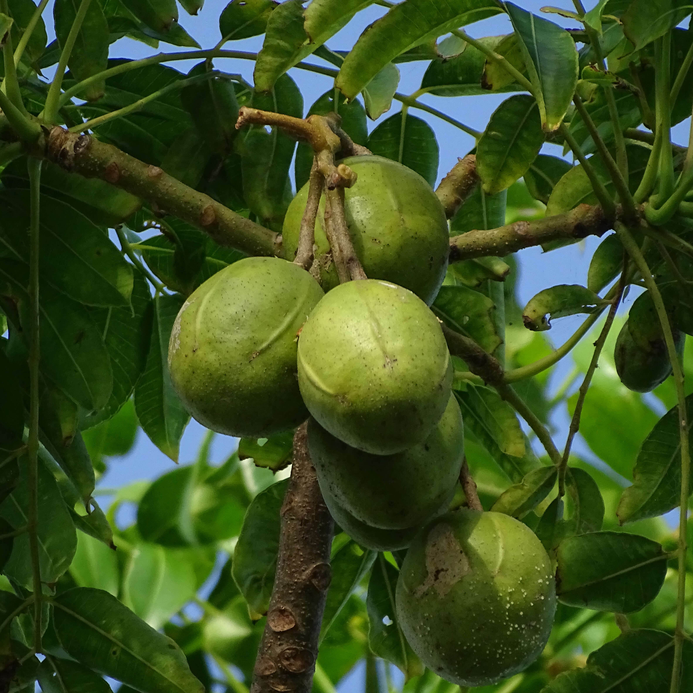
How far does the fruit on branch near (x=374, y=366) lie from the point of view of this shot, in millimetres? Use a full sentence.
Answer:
The range from the camera to the fruit on branch near (x=374, y=366) is 529 millimeters.
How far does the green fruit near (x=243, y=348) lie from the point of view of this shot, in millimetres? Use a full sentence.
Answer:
The range from the camera to the green fruit near (x=243, y=348) is 558 millimeters.
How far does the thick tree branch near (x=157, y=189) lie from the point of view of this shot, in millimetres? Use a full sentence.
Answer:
The range from the camera to the thick tree branch near (x=157, y=189) is 686 millimeters.
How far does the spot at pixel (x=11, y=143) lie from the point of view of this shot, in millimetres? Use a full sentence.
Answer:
The range from the camera to the spot at pixel (x=11, y=143) is 698 millimeters.
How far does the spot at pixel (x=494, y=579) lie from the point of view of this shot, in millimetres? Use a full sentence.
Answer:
The range from the camera to the spot at pixel (x=494, y=579) is 604 millimeters.
